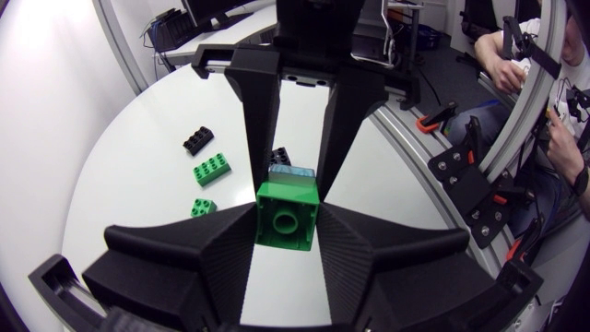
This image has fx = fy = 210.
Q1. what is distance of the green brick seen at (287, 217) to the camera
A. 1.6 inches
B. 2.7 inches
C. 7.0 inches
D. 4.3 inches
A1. D

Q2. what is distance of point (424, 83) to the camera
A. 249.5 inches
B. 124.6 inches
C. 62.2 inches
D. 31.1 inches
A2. C

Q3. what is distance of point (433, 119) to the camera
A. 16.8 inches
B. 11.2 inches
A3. B

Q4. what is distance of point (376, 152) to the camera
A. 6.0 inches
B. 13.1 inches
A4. B

